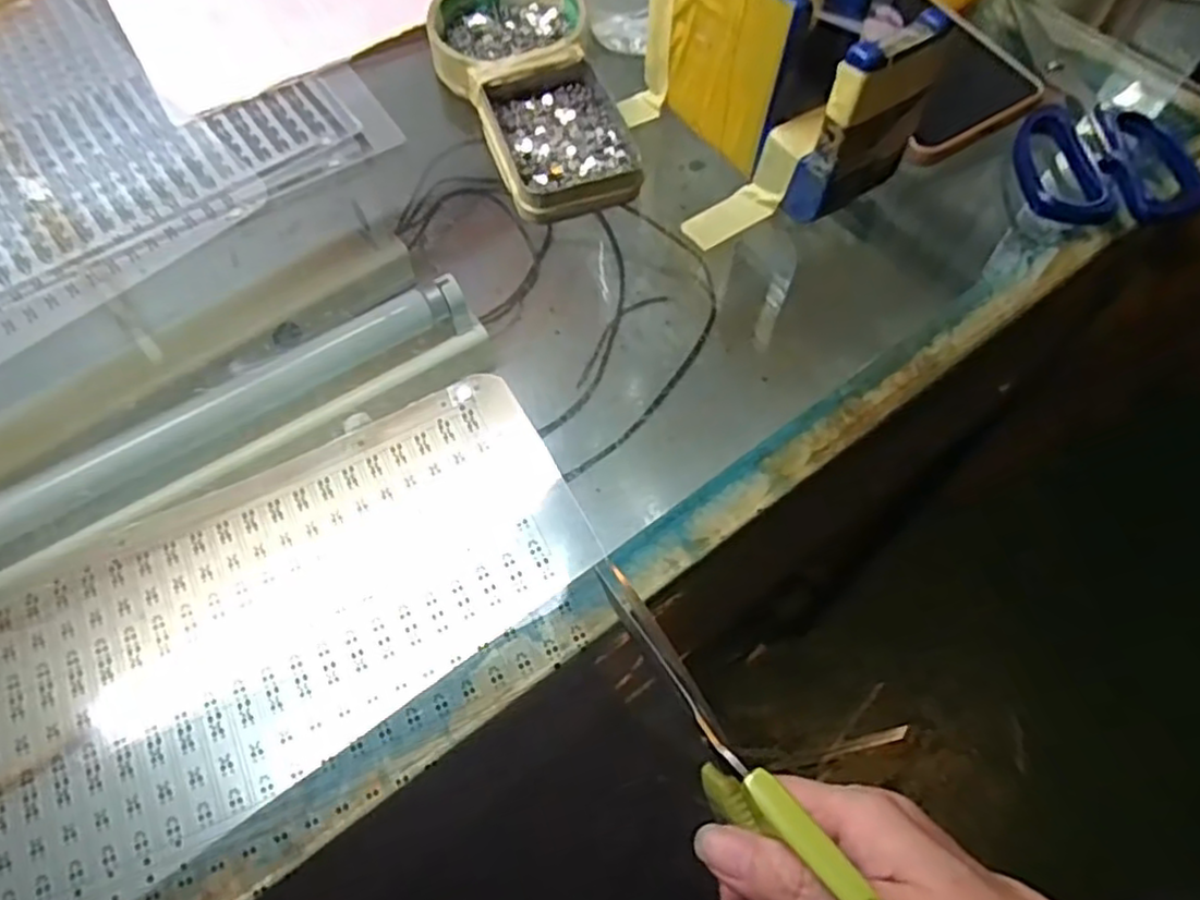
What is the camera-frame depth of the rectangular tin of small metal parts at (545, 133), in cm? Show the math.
Edges: (530, 57), (585, 214)
Real size across the view ≈ 8.0 cm
Size in the image = √((585 − 530)² + (214 − 57)²) = 166 px
Focal length ≈ 750 px
Depth = focal length × real size / size in the image = 750 × 8.0 / 166 = 36.1 cm
